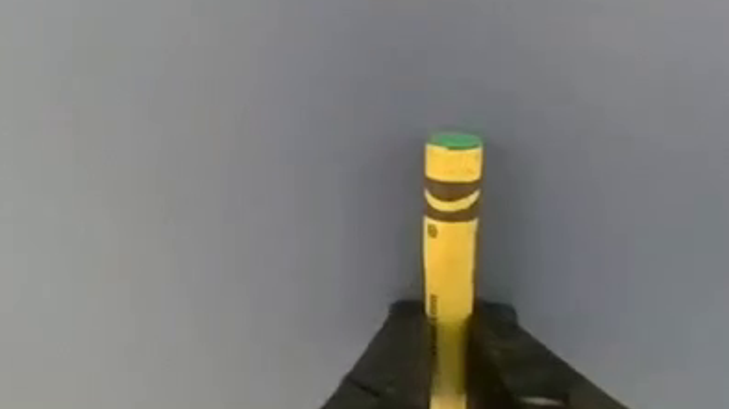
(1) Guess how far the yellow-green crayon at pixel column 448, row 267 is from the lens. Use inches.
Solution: ~3.5 inches
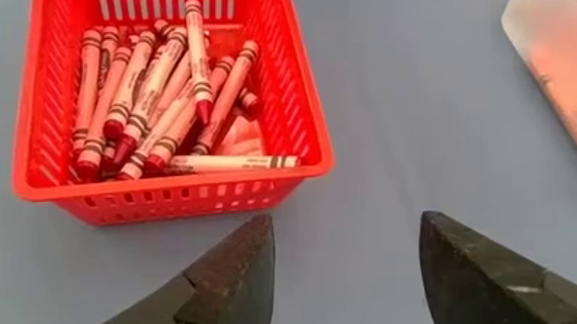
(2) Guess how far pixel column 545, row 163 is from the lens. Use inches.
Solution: ~10.8 inches
